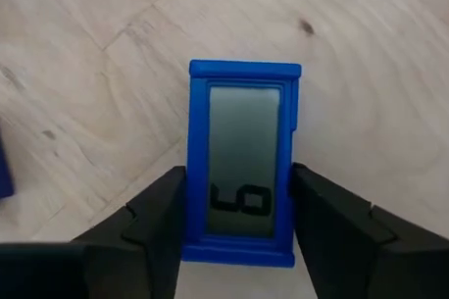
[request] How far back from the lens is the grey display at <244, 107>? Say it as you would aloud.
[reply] Four inches.
